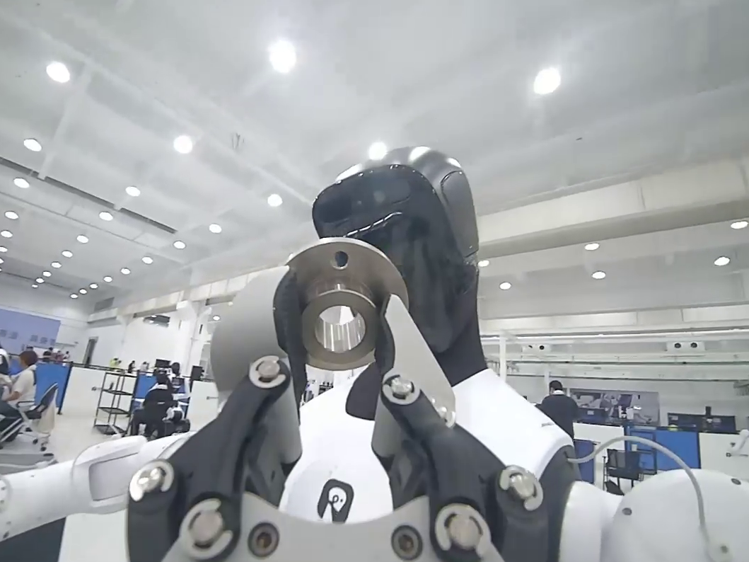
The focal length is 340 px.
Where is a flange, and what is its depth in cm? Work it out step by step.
Position in the image: (341, 281)
Edge pixels: (335, 238), (366, 364)
Apparent span = sqrt((366 - 335)^2 + (364 - 238)^2) = 130 px
True span ≈ 5.4 cm
Distance = focal length * true span / apparent span = 340 * 5.4 / 130 = 14.1 cm
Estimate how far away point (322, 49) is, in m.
4.510
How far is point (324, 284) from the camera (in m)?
0.133
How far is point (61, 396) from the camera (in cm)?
469.7
